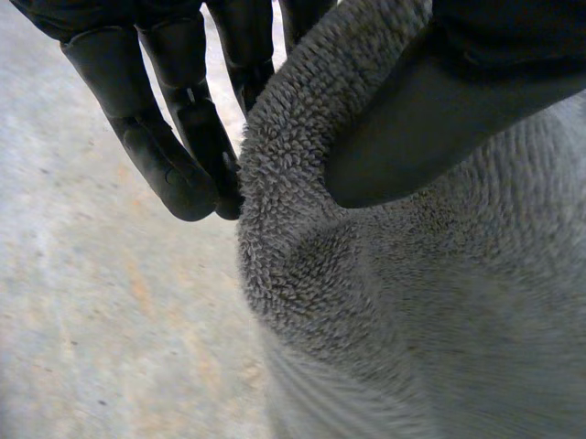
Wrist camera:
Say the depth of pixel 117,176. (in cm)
58.8
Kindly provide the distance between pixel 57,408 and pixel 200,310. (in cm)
21.7
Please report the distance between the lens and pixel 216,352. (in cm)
50.6
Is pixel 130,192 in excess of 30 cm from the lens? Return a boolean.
True
